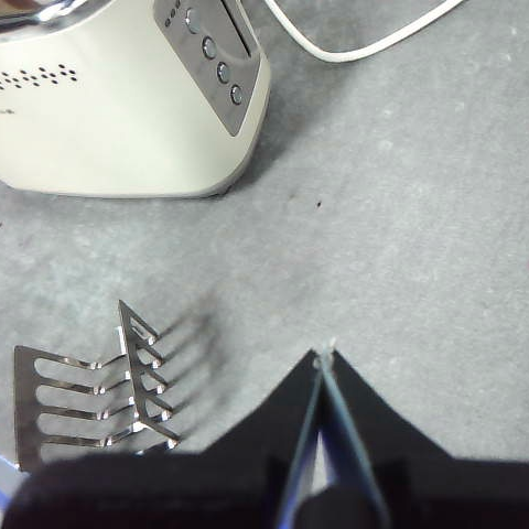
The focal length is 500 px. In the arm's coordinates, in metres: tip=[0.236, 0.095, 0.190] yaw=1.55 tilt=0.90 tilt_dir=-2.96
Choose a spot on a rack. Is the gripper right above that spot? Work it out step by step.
Rack: pixel (90, 391)
Spot straight below the gripper: (407, 458)
Error right in the image ~ -0.227 m
Error up in the image ~ 0.050 m
Image right, in the arm's axes = (cos(yaw), sin(yaw)) = (cos(1.55), sin(1.55)) = (0.021, 1.000)
Image up, in the arm's axes = (-sin(yaw), cos(yaw)) = (-1.000, 0.021)
Move = error right * image right + error up * image up = -0.227 * (0.021, 1.000) + 0.050 * (-1.000, 0.021) = (-0.055, -0.226) m
Target = tip + move = (0.236, 0.095) + (-0.055, -0.226) = (0.181, -0.131) m
Length of the move = sqrt((-0.055)**2 + (-0.226)**2) = 0.233 m
Lined up (within 0.02 m)? 0.233 >= 0.02, so no
